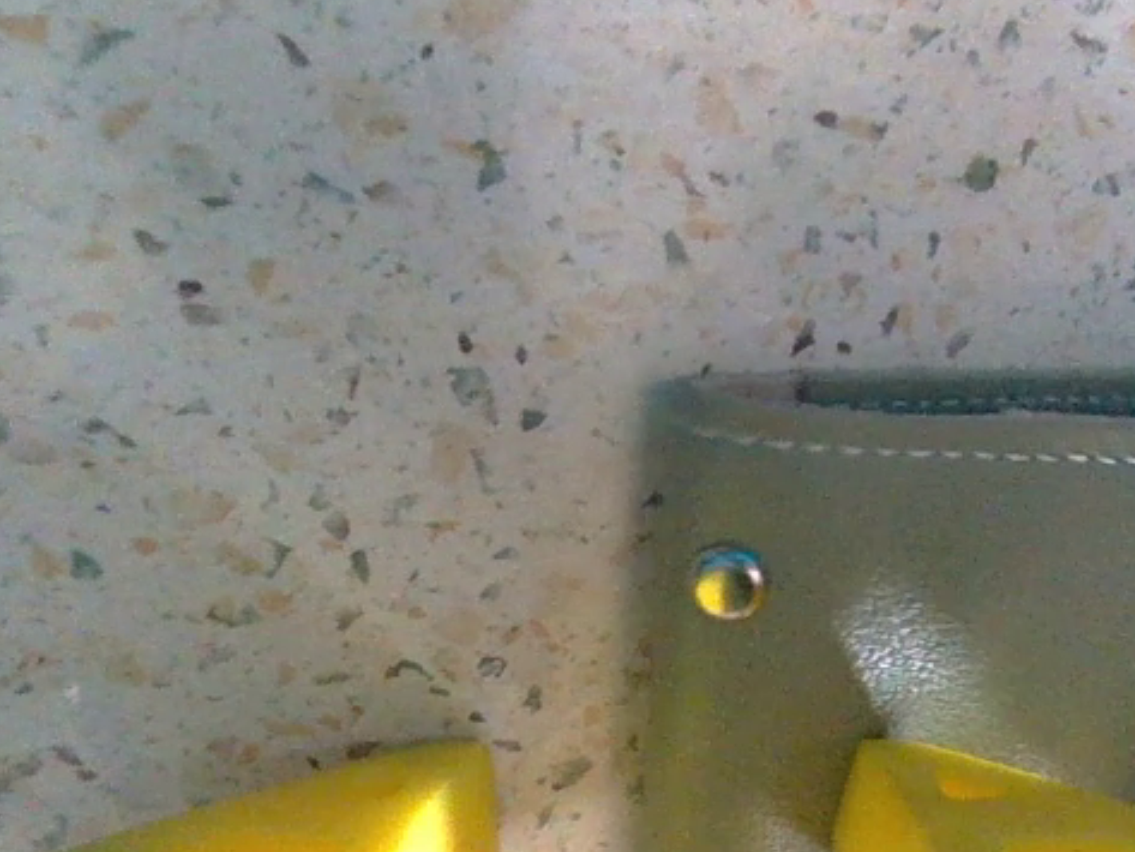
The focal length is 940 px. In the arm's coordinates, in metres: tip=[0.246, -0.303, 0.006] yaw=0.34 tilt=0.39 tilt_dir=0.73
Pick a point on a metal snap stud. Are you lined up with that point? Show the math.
Metal snap stud: at (730, 582)
Going straight down, the gripper lands at: (670, 778)
Offset right in the picture ≈ 0.003 m
Offset up in the picture ≈ 0.026 m
Picture right, in the arm's axes = (cos(yaw), sin(yaw)) = (cos(0.34), sin(0.34)) = (0.943, 0.333)
Picture up, in the arm's axes = (-sin(yaw), cos(yaw)) = (-0.333, 0.943)
Move = offset right × picture right + offset up × picture up = 0.003 × (0.943, 0.333) + 0.026 × (-0.333, 0.943) = (-0.006, 0.026) m
Target = tip + move = (0.246, -0.303) + (-0.006, 0.026) = (0.240, -0.277) m
Length of the move = √((-0.006)² + 0.026²) = 0.027 m
Lined up (within 0.02 m)? 0.027 ≥ 0.02, so no
